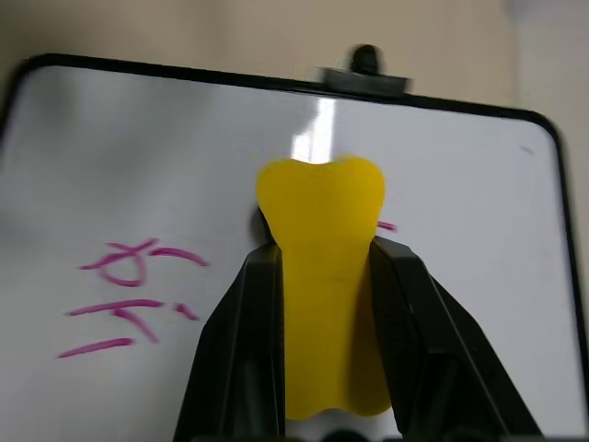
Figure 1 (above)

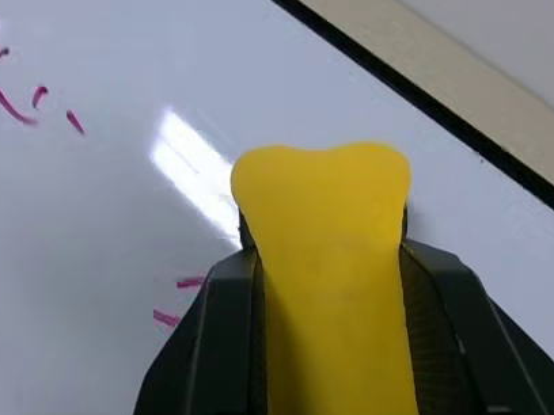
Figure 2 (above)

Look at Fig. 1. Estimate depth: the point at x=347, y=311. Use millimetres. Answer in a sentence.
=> That's 89 mm.
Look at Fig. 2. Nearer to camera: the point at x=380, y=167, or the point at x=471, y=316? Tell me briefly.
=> The point at x=471, y=316, I think.
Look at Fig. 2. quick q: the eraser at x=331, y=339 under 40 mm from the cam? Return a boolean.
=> false
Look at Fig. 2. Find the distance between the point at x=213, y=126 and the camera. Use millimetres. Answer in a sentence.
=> The camera is 138 mm from the point at x=213, y=126.
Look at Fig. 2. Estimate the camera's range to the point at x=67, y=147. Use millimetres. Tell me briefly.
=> Estimated at 142 mm.
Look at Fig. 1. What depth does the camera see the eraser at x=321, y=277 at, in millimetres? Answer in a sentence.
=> The eraser at x=321, y=277 sits about 90 mm away.
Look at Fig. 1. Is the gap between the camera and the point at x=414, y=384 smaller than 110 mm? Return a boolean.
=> true
